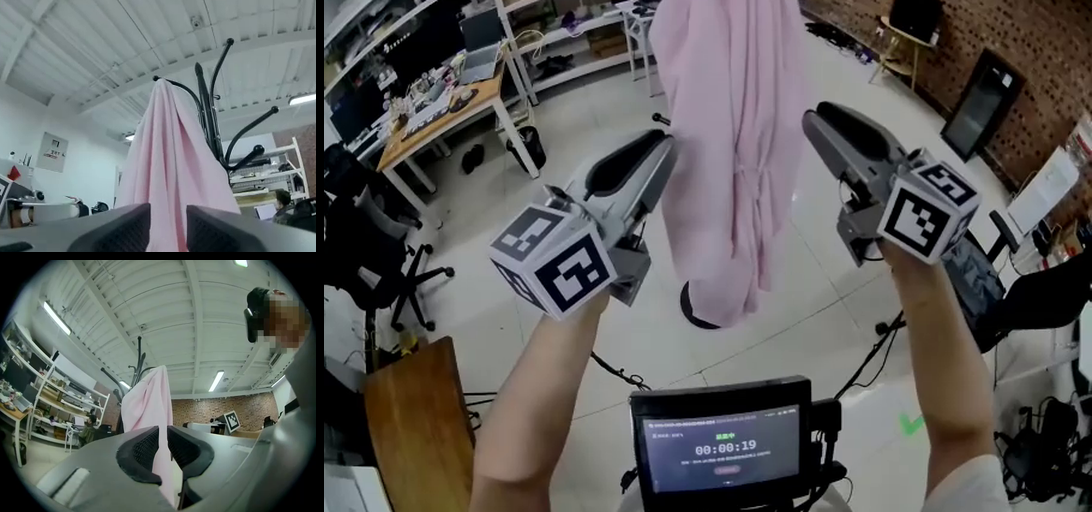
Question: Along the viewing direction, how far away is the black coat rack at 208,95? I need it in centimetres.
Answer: about 41cm

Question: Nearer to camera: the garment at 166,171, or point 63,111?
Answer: the garment at 166,171

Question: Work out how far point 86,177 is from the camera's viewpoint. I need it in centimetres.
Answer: about 254cm

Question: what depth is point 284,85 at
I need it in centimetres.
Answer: about 198cm

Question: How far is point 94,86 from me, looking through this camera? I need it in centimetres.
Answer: about 225cm

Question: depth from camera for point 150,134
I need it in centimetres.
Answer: about 21cm

